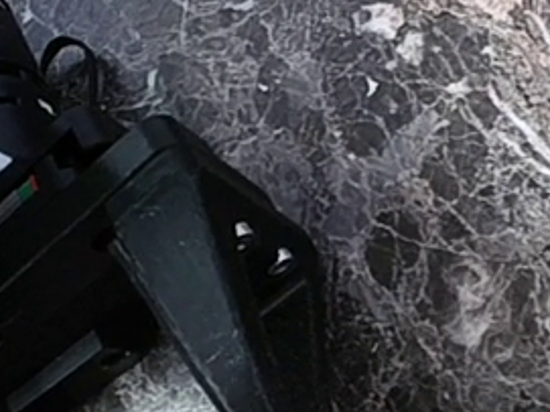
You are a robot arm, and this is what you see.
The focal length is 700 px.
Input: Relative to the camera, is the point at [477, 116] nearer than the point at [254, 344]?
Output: Nope
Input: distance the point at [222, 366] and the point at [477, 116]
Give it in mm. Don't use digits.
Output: Ninety-five millimetres
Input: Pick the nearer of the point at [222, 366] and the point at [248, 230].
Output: The point at [222, 366]
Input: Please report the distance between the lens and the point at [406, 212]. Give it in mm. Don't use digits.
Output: One hundred seventy-five millimetres
